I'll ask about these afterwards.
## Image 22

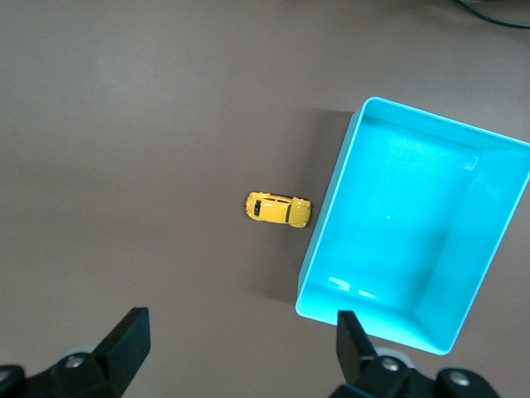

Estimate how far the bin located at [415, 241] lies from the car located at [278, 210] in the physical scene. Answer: 24.4 centimetres
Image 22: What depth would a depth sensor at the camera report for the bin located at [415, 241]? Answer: Maybe 54.5 centimetres.
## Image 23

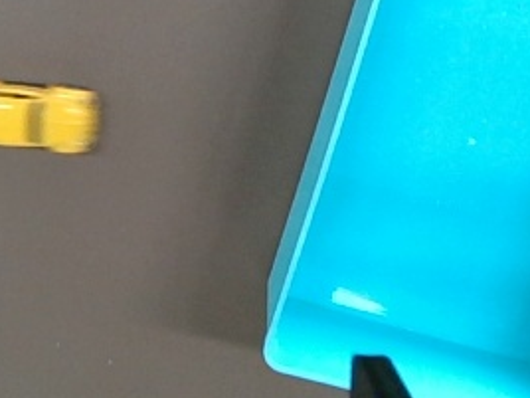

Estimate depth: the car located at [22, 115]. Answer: It's roughly 52.4 centimetres from the lens.
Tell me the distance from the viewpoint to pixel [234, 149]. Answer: About 56.7 centimetres from the camera.
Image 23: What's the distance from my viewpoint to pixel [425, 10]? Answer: I'd estimate 54.9 centimetres.
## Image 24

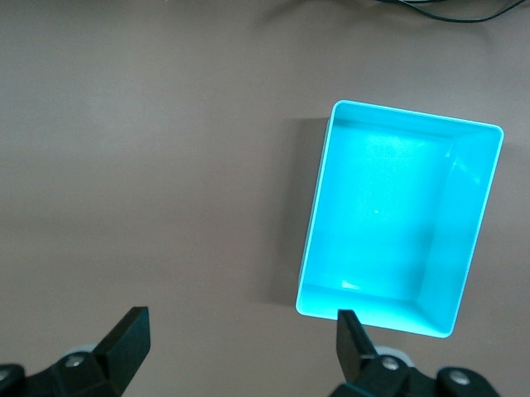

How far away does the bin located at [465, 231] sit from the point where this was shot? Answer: Approximately 48.6 centimetres.
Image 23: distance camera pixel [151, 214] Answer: About 57.7 centimetres from the camera.
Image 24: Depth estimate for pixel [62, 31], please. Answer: Depth: 54.0 centimetres.
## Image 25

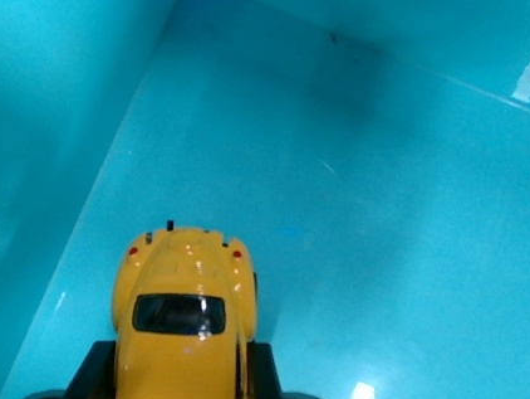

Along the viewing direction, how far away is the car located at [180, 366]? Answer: 13.1 centimetres or so.
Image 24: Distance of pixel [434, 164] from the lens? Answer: It's roughly 54.8 centimetres from the lens.
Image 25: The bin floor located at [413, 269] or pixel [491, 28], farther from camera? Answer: The bin floor located at [413, 269] is the farther one.
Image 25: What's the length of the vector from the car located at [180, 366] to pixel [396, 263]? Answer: My estimate is 8.7 centimetres.
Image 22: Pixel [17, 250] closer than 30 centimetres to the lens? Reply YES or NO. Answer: NO
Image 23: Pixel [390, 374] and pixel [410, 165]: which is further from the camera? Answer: Pixel [410, 165] is further.
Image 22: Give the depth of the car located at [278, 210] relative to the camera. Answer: Around 50.7 centimetres.
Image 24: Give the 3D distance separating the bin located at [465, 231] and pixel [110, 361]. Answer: It's about 51.7 centimetres.
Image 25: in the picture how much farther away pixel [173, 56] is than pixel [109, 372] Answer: Around 4.2 centimetres, I think.
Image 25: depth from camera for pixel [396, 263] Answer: Close to 17.8 centimetres.
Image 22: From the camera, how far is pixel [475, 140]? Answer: Roughly 45.6 centimetres from the viewpoint.
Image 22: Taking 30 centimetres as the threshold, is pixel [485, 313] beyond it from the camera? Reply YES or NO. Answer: YES
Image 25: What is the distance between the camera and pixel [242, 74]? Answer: Pixel [242, 74] sits about 18.4 centimetres away.
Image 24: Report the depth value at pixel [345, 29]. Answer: I'd estimate 52.5 centimetres.
